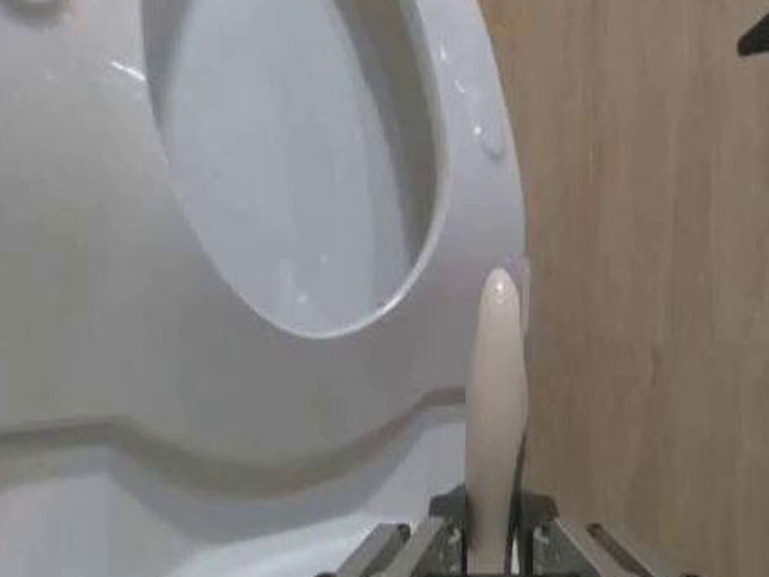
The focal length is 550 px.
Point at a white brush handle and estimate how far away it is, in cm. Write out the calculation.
Pixel: (496, 395)
Opposite edges: (468, 420), (525, 422)
Size in pixels = √((525 - 468)² + (422 - 420)²) = 57 px
Real size ≈ 1.9 cm
Depth = focal length × real size / size in pixels = 550 × 1.9 / 57 = 18.3 cm
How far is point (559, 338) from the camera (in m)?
0.838
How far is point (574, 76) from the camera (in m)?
0.821
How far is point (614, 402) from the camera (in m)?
0.768
